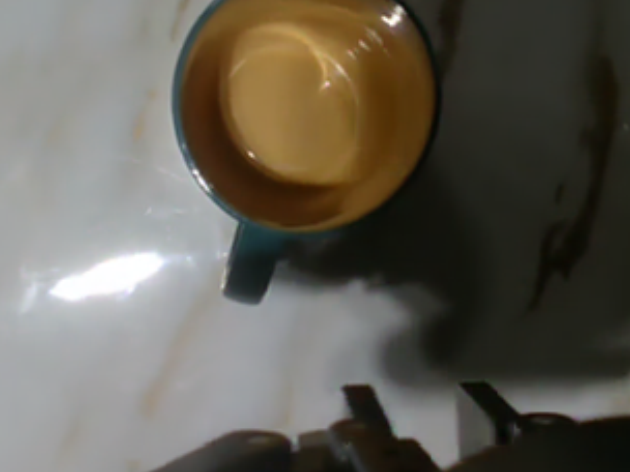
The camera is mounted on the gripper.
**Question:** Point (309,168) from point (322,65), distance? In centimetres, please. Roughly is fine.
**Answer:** approximately 4 centimetres

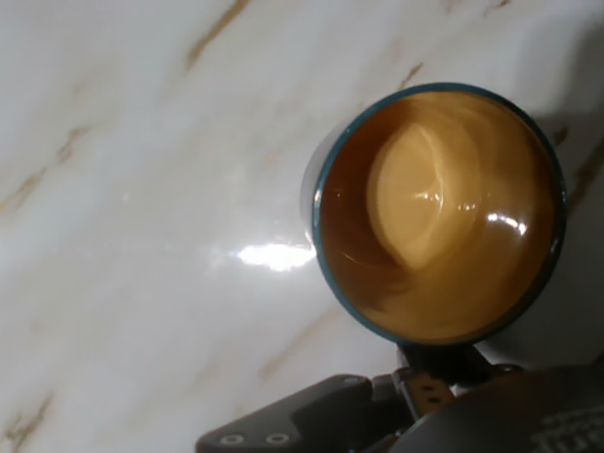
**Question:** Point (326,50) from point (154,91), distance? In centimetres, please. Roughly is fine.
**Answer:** approximately 10 centimetres

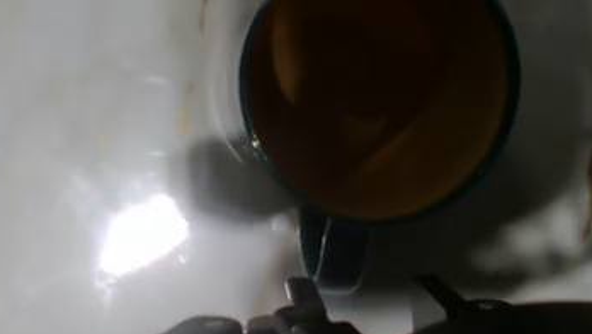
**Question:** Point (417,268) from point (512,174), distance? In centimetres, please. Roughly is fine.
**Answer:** approximately 6 centimetres

